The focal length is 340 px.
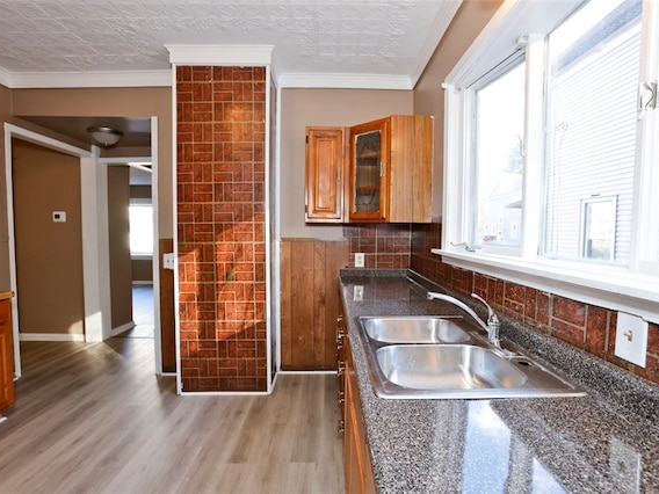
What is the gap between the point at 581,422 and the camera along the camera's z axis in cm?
72

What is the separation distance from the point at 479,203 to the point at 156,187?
8.17 feet

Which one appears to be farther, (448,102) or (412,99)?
(412,99)

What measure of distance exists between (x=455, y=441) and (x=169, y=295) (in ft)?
9.12

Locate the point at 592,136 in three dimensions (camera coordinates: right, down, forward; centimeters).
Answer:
(86, -36, 107)

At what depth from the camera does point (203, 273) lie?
2.59 m

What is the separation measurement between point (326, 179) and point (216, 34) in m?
1.21

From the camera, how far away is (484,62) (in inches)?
63.4

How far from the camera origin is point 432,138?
2.27 metres

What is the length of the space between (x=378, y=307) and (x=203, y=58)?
7.07 ft

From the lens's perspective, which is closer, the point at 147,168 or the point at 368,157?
the point at 368,157

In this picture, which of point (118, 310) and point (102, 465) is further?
point (118, 310)

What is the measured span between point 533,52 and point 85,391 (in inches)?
141

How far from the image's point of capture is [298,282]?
293 cm

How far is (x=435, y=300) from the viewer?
1957mm

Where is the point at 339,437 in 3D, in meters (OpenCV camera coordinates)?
(0.06, 1.16, 2.06)

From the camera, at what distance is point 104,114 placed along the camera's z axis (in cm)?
293

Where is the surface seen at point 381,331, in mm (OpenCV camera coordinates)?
(244, 394, 1580)

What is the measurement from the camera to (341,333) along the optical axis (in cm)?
208

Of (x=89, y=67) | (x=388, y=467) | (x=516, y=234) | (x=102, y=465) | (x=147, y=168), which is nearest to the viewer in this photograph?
(x=388, y=467)

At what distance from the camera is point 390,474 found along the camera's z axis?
569mm

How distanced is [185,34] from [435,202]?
2003mm

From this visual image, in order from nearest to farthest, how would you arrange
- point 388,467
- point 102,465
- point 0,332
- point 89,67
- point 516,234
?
point 388,467
point 516,234
point 102,465
point 0,332
point 89,67
